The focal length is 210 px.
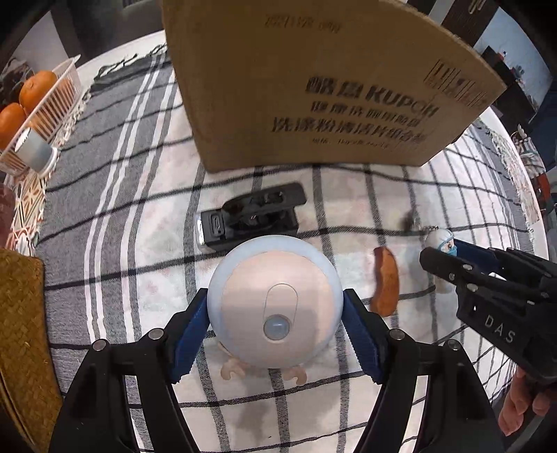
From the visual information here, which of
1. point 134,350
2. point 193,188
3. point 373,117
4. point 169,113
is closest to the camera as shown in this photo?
point 134,350

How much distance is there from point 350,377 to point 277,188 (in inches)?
6.03

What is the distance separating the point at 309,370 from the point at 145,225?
174mm

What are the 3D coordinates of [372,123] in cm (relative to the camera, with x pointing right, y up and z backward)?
(6.9, 8.1, -12.6)

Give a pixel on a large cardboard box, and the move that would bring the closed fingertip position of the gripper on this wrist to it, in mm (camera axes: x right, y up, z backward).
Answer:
[313,87], offset (21, 115, 36)

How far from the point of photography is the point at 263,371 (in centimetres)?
13.5

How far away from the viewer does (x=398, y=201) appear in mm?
183

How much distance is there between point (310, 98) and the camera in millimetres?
102

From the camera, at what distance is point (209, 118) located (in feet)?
0.353

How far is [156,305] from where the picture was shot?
0.139 m

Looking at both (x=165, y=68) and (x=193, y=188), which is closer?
(x=193, y=188)

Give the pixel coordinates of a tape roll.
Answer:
(35, 150)

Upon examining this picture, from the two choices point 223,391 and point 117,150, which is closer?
point 223,391

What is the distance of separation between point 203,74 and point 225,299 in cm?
10.8

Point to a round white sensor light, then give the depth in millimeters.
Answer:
[275, 300], 92 millimeters

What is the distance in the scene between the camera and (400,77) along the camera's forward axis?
0.266 ft

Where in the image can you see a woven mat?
(21, 331)

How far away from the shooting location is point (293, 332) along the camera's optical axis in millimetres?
91

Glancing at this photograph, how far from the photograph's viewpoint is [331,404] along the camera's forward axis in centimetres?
13.0

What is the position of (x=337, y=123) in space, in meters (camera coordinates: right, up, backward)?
(0.041, 0.077, -0.126)

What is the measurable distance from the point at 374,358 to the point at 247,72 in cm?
13.6
